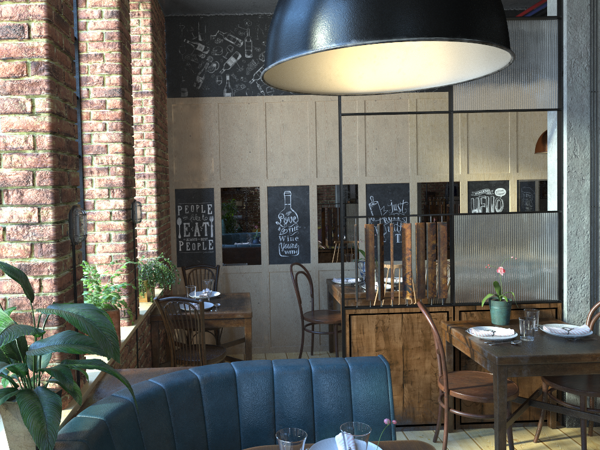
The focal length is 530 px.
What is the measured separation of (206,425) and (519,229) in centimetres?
245

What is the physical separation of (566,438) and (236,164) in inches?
133

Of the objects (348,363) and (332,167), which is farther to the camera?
(332,167)

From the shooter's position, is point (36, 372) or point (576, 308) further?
point (576, 308)

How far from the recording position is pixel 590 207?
142 inches

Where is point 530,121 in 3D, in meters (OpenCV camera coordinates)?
(2.25, -1.02, 5.42)

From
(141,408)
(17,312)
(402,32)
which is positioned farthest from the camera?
(141,408)

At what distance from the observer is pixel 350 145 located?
5225 millimetres

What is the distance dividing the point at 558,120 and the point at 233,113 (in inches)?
109

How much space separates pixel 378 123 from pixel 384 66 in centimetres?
391

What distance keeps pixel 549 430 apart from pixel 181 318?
257cm

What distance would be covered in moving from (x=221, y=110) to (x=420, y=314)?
2733 millimetres

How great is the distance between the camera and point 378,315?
3.54 m

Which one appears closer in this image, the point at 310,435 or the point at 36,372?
the point at 36,372

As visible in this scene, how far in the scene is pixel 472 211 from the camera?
5.41 m

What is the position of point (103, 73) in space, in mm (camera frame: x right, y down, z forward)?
(-1155, -888, 2990)

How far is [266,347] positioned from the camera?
5.25 metres

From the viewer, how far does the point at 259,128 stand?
510cm

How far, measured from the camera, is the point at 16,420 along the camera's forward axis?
155 cm

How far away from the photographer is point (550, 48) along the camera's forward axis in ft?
11.8

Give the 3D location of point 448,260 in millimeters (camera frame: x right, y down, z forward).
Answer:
(1457, 347, 5405)

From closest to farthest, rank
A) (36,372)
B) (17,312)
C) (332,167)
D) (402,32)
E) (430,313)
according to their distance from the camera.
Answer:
(402,32), (36,372), (17,312), (430,313), (332,167)

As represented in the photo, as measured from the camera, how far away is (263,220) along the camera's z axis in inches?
203
